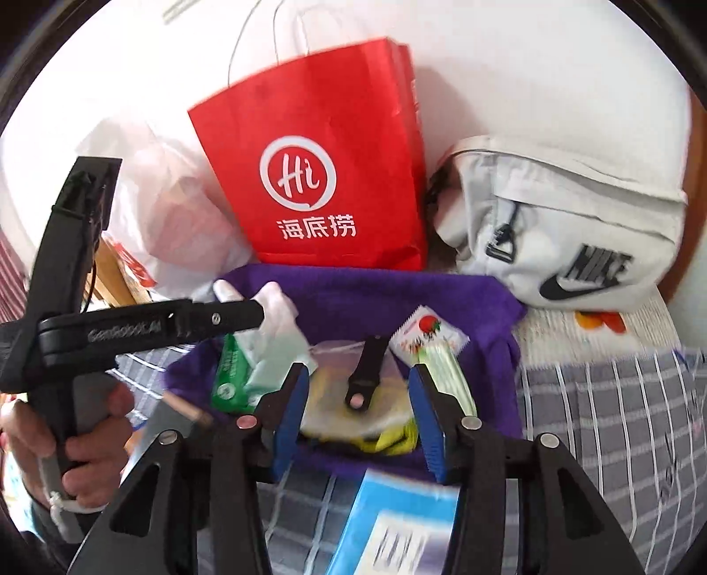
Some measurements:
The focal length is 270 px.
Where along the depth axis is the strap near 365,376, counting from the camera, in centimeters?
23.9
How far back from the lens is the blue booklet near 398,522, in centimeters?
12.0
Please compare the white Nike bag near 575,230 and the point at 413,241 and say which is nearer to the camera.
white Nike bag near 575,230
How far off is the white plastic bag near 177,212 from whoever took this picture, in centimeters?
28.6
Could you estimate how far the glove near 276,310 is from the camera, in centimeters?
29.3
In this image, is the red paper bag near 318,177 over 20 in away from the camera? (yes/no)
no
